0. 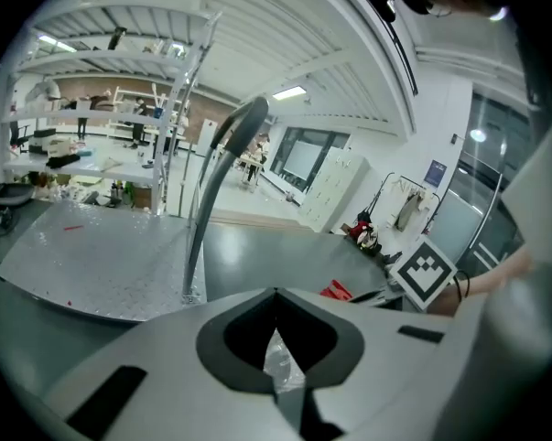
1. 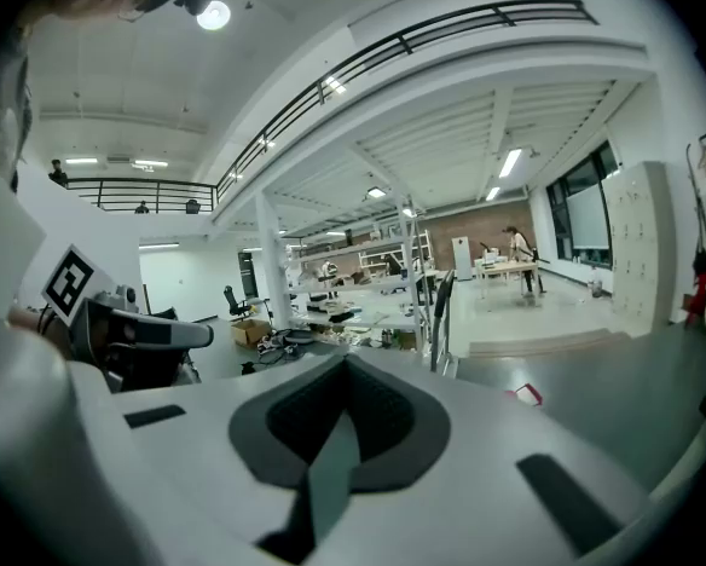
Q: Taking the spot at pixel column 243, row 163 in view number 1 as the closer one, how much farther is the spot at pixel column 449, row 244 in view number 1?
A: Approximately 2.56 metres.
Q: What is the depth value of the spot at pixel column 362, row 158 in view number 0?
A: Approximately 2.31 metres.
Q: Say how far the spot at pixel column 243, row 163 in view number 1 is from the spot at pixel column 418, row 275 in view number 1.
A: Approximately 4.00 metres.
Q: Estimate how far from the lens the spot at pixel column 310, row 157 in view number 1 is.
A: Approximately 1.89 metres.
